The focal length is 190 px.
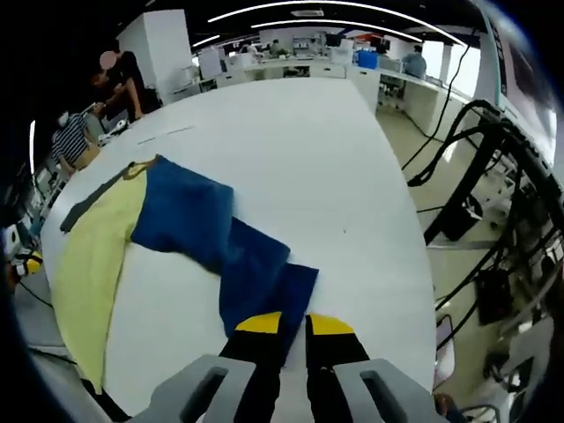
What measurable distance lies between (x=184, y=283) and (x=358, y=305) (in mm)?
160

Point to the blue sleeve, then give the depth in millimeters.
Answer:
(251,273), 156 millimeters

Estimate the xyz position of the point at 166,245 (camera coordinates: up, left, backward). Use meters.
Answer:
(-0.023, 0.141, -0.181)

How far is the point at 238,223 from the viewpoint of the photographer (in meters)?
0.187

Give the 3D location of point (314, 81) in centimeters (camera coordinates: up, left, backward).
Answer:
(57.9, -9.9, -57.9)

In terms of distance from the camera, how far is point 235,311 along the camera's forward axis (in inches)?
5.36

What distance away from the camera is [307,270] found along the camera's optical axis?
0.154 m

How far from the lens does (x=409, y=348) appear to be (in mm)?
105

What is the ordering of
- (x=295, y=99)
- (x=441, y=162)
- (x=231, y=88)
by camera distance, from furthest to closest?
(x=441, y=162), (x=231, y=88), (x=295, y=99)

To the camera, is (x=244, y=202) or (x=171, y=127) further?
(x=171, y=127)

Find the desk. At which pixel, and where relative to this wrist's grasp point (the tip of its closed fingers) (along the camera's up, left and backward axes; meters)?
(308,166), offset (0.134, -0.014, -0.111)

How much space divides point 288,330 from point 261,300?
0.105 feet

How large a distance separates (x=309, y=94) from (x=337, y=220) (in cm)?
46.5

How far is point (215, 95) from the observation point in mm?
618

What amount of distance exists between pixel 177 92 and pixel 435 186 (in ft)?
11.067

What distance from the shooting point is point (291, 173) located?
23.3cm

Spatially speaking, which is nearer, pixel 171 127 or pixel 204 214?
pixel 204 214

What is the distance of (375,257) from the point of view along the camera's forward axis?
0.157m

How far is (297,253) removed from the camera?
0.167 metres
